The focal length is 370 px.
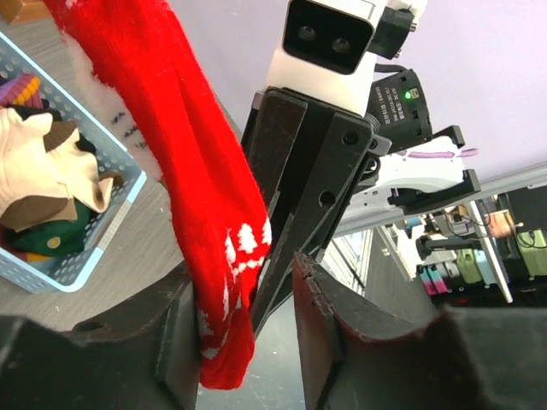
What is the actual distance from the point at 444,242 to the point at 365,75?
150.4cm

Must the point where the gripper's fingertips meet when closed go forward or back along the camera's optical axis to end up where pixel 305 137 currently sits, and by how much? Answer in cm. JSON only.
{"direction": "forward", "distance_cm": 4.0}

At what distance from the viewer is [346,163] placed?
182 mm

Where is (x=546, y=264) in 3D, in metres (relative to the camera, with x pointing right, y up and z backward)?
(2.895, -0.631, -4.020)

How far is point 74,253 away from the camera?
439 millimetres

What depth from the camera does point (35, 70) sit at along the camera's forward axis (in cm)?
42.6

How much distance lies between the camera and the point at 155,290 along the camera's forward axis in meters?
0.095

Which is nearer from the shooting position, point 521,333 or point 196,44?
point 521,333

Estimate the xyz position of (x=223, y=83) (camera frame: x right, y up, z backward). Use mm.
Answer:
(-119, 287, -865)

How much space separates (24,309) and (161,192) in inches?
11.21

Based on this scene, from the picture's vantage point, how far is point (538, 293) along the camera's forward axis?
409.8 cm

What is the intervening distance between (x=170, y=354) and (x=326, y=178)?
0.411ft

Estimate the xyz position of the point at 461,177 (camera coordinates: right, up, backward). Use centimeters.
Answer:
(22.7, 3.4, -45.7)

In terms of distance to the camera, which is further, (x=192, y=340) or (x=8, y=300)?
(x=8, y=300)

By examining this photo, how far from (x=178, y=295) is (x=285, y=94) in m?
0.123

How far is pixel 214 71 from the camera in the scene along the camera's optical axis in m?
0.854

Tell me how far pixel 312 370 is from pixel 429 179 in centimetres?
39.6

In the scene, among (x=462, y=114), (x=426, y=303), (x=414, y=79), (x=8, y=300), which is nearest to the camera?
(x=414, y=79)

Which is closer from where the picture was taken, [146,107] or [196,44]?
[146,107]

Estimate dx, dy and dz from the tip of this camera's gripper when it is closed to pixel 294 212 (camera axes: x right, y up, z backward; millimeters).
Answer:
(20, 15, -37)

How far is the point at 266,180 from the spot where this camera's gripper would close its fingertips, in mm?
46

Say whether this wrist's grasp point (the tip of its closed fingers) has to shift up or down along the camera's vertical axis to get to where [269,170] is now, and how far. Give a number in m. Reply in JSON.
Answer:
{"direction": "up", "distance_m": 0.036}

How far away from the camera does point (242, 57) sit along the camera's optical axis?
82.2 centimetres

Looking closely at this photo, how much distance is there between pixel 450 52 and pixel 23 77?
71.5cm

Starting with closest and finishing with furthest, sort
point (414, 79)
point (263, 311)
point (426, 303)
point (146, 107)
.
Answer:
point (146, 107)
point (263, 311)
point (414, 79)
point (426, 303)

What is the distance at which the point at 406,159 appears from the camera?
40.9 cm

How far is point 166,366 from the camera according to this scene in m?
0.071
